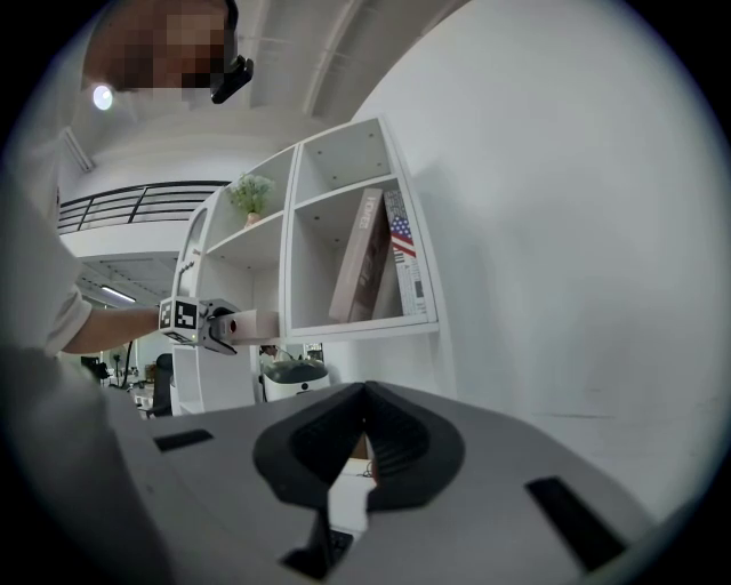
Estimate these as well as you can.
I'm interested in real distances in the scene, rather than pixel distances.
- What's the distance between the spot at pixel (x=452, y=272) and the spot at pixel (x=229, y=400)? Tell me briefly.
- approx 87.4 centimeters
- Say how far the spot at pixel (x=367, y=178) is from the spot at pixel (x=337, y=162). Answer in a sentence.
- It comes to 14.6 centimeters.
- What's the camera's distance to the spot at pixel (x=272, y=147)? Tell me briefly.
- Roughly 257.8 centimeters.
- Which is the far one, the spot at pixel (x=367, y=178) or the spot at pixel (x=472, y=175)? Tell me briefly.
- the spot at pixel (x=367, y=178)
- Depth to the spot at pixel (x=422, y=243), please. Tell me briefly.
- 28.1 centimeters, roughly.
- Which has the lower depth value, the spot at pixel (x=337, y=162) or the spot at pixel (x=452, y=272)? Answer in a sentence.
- The spot at pixel (x=452, y=272) is nearer.
